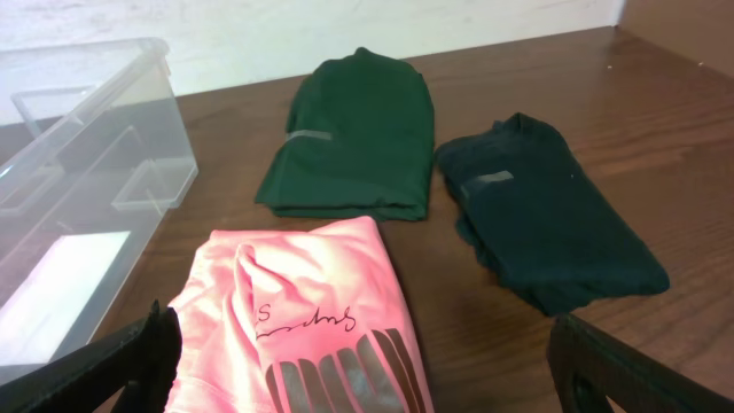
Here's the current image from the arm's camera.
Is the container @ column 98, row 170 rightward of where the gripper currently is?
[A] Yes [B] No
[B]

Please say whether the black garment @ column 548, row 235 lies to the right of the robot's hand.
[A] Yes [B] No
[A]

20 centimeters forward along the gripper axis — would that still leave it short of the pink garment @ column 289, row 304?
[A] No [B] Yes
[A]

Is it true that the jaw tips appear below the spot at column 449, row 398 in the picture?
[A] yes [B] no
[B]

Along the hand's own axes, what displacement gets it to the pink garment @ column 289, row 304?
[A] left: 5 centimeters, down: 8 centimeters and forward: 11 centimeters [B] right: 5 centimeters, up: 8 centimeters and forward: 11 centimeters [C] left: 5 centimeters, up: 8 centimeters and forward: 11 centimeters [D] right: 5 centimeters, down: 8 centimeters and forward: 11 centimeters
[A]

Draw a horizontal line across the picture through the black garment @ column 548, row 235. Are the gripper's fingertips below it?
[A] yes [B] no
[A]

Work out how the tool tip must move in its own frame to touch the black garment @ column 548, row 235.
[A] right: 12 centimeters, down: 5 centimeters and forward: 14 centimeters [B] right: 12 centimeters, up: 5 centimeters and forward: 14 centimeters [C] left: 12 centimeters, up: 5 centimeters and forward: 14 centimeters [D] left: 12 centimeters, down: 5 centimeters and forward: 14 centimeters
[A]

